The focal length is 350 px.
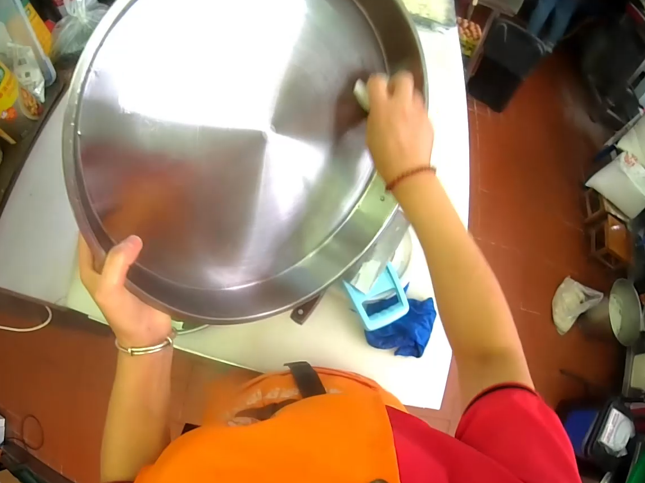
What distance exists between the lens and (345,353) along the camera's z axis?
642mm

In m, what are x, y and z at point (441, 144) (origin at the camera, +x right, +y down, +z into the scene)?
(0.316, -0.258, 0.848)

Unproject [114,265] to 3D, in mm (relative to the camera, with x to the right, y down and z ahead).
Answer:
(-166, 16, 241)

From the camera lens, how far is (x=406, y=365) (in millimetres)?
641

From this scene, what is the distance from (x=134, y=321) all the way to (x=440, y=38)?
1227 millimetres

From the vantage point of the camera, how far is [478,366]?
0.334 metres

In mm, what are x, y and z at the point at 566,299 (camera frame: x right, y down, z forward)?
(1269, 247, 1431)

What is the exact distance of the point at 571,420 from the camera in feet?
3.944

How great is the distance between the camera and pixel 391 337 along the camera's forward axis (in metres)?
0.646

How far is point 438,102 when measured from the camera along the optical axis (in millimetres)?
899

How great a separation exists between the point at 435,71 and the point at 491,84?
119.9cm

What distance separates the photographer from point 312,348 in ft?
2.110

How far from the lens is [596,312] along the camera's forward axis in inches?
55.54

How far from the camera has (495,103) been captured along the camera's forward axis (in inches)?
74.42
